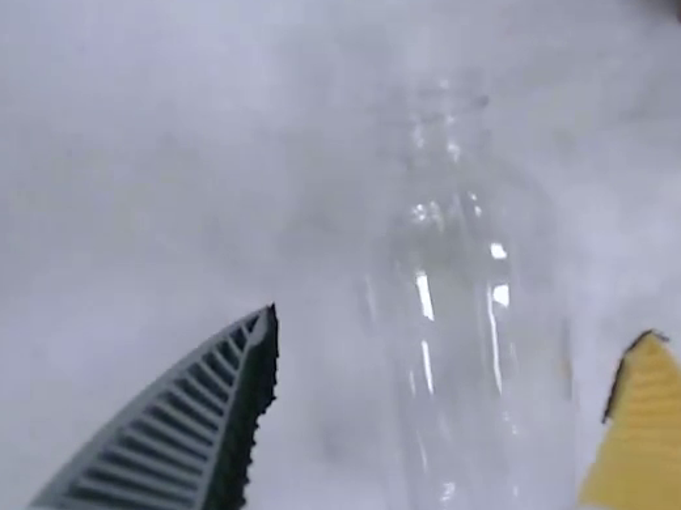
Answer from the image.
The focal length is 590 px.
1. How far away from the viewer does point (190, 468) sit in inches?
I'd estimate 3.4 inches.
2. please estimate depth for point (15, 339)
Use inches.
5.7 inches, roughly.
3. So how far away from us is point (278, 139) in this picture in inches?
Approximately 5.1 inches.
4. Please identify which of point (64, 160) and point (330, 487) is nearest the camera.
Point (64, 160) is nearer the lens.
5. Along the viewing direction, how far away is point (349, 438) in inches?
It's about 6.1 inches away.
6. i need the depth for point (372, 446)
Use inches.
Roughly 6.1 inches.
